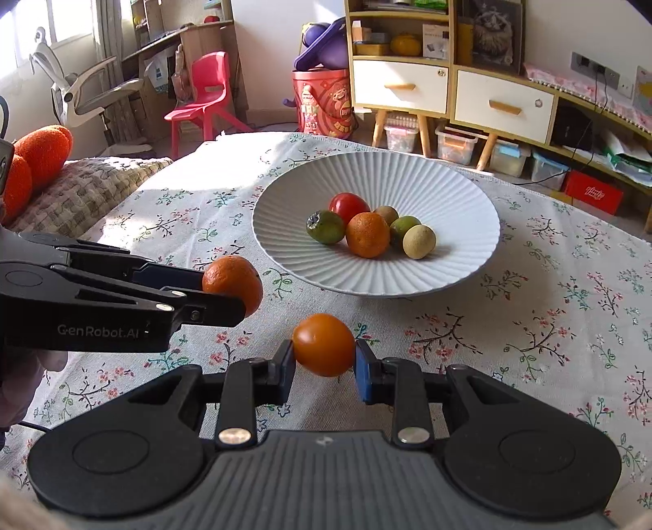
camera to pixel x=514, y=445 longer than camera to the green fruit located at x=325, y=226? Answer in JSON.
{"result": false}
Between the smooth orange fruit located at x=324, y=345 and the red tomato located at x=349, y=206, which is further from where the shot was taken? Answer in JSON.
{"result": "red tomato"}
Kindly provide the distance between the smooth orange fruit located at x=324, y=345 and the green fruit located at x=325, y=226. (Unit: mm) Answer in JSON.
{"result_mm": 123}
